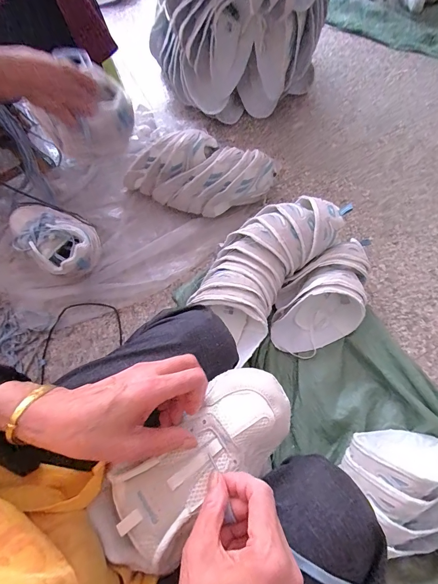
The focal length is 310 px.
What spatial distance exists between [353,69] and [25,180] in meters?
1.207

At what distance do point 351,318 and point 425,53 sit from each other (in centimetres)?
119.2

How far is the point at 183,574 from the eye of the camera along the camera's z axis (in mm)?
212

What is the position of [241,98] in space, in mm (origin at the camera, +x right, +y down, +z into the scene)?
(76, -643, 1016)

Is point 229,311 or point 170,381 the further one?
point 229,311

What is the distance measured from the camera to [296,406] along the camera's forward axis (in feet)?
2.275

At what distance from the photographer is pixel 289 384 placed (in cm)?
71.3

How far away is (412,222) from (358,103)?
50.4 cm

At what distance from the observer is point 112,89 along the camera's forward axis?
54.0 centimetres

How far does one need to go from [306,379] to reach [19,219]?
2.587ft

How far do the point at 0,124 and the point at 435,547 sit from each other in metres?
1.187

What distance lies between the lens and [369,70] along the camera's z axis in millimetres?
1146

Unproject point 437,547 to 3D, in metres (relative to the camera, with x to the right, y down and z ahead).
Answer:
(0.383, 0.447, 0.537)

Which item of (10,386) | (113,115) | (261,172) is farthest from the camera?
(261,172)

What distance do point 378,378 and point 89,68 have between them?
0.841 metres

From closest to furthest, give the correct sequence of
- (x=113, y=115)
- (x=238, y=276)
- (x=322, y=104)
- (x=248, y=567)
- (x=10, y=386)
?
(x=248, y=567) < (x=10, y=386) < (x=113, y=115) < (x=238, y=276) < (x=322, y=104)

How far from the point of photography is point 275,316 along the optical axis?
72.5 cm

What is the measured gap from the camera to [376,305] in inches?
31.36

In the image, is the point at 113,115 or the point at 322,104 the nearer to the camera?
the point at 113,115

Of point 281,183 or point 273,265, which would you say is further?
point 281,183

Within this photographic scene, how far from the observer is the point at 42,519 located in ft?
0.863

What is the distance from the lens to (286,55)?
0.885m

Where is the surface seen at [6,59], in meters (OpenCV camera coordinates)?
(-0.303, -0.331, 0.437)
